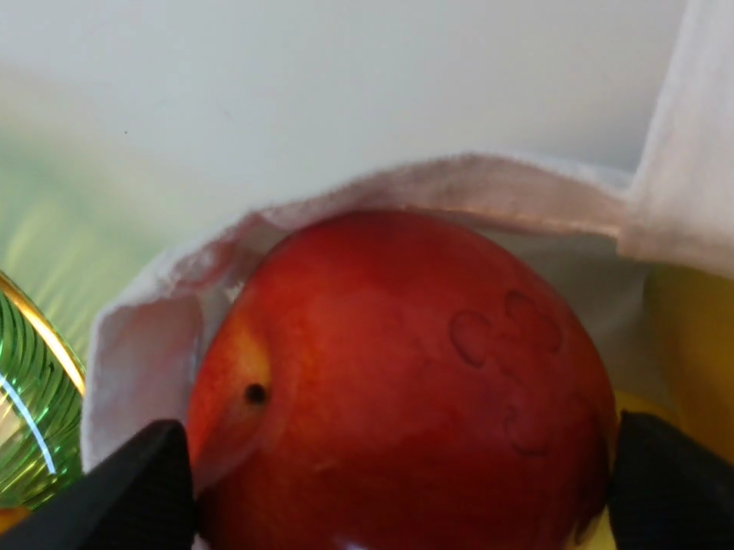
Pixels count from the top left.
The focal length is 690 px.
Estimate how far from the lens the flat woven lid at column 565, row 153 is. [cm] no flat woven lid visible
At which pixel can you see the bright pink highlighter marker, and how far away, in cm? no bright pink highlighter marker in view
Give the pixel coordinates of a red apple. column 401, row 367
